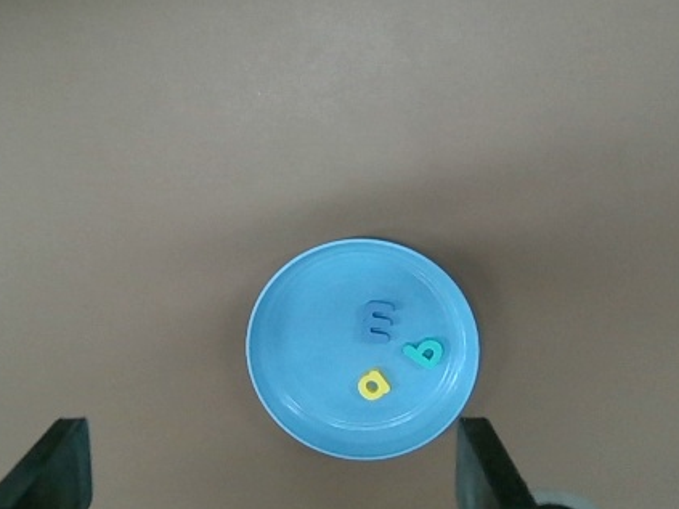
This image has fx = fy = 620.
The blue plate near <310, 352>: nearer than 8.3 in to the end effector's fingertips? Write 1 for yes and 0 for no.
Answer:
0
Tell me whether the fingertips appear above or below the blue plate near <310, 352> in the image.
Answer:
below
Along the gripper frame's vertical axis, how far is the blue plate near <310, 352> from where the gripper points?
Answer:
4.3 in down
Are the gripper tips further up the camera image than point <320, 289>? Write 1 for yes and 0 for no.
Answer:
0
